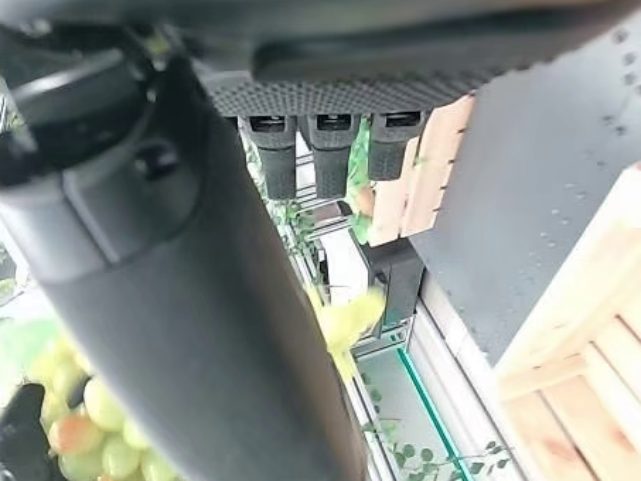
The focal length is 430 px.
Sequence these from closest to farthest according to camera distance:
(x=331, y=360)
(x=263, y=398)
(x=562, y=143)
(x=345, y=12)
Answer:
(x=345, y=12), (x=263, y=398), (x=331, y=360), (x=562, y=143)

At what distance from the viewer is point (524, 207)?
23.51 inches

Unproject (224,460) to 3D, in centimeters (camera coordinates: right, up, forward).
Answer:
(-1.7, -3.8, 7.3)

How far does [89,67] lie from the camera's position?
4.9 cm

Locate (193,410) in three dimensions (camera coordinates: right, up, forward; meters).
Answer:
(-0.020, -0.027, 0.065)

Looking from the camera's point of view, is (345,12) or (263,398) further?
(263,398)

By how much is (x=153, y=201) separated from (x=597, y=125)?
0.52 m

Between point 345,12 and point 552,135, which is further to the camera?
point 552,135

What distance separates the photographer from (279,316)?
0.229 ft

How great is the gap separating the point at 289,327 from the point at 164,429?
2.6 centimetres

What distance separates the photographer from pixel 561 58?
18.60 inches

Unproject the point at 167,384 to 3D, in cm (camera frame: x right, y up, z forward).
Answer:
(-2.3, -2.1, 6.1)

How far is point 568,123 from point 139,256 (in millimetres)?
538

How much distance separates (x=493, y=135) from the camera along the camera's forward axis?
61.1cm

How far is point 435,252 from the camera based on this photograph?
91.3 centimetres

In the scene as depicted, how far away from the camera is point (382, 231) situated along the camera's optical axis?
0.85m

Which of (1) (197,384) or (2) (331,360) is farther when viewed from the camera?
(2) (331,360)

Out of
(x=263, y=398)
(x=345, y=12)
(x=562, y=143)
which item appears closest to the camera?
(x=345, y=12)

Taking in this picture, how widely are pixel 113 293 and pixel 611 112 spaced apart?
0.51 m

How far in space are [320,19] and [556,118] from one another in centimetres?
53.2

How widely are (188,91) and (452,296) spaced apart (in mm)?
915

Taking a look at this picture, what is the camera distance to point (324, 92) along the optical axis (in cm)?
8.6

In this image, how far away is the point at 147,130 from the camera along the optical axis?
5.0cm
